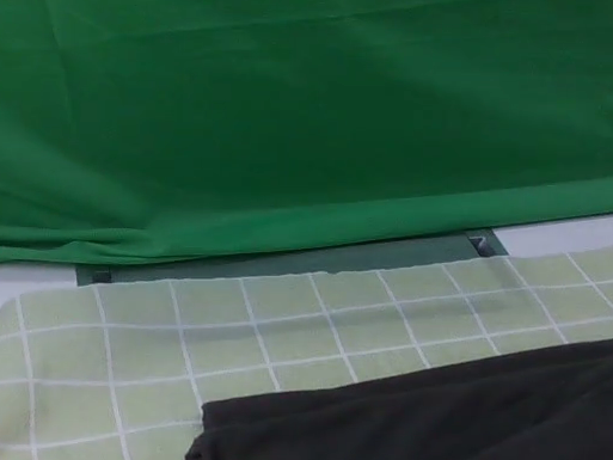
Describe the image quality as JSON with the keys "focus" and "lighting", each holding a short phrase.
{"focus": "slightly soft", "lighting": "fairly even, without harsh shadows"}
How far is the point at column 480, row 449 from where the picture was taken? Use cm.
57.8
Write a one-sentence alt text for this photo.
A bright green cloth, a pale green cloth with a white grid pattern, and a black cloth lie across a white surface.
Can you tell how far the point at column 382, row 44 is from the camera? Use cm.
71.4
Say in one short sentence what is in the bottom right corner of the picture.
It is a piece of black fabric with soft folds.
